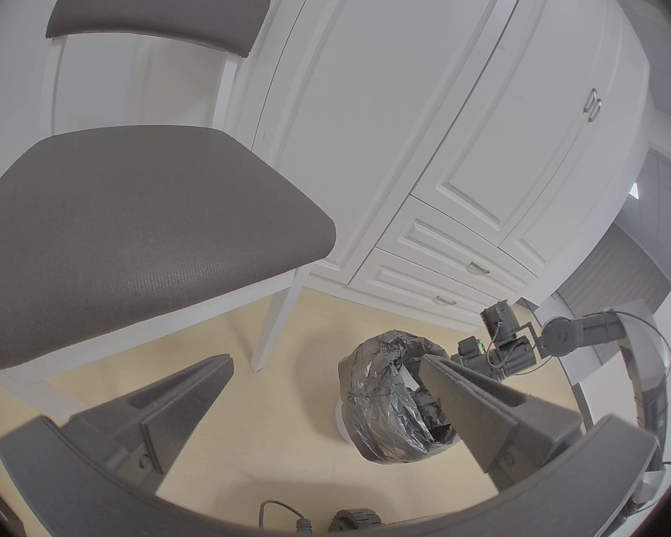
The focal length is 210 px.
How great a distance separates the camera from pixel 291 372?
1.662ft

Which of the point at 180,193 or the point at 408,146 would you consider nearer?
the point at 180,193

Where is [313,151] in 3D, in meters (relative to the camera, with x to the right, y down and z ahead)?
(-0.048, -0.267, 0.428)

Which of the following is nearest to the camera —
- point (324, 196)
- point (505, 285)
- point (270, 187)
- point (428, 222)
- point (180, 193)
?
point (180, 193)

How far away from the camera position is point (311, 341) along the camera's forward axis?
0.599m

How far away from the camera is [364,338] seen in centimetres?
69.2

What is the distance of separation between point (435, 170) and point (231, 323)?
66.7 centimetres

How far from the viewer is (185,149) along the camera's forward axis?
20.9cm

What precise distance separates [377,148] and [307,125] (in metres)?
0.165

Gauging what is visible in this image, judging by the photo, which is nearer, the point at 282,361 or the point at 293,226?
the point at 293,226

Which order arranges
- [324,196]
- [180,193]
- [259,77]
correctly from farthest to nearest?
[324,196] > [259,77] > [180,193]

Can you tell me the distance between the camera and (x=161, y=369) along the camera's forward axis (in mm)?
352

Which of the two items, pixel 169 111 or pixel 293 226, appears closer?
pixel 293 226

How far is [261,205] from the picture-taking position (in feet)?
0.617

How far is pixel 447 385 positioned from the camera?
68 mm

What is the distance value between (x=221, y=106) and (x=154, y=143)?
195 mm

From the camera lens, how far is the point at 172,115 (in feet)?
1.096

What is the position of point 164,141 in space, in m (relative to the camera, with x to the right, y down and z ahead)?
(-0.237, -0.175, 0.201)

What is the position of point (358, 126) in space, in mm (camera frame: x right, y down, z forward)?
(52, -307, 390)

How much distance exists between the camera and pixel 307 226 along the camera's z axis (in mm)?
199

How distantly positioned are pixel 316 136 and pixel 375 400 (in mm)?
529

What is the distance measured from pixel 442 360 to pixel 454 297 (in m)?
0.802

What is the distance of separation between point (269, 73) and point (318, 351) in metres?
0.709
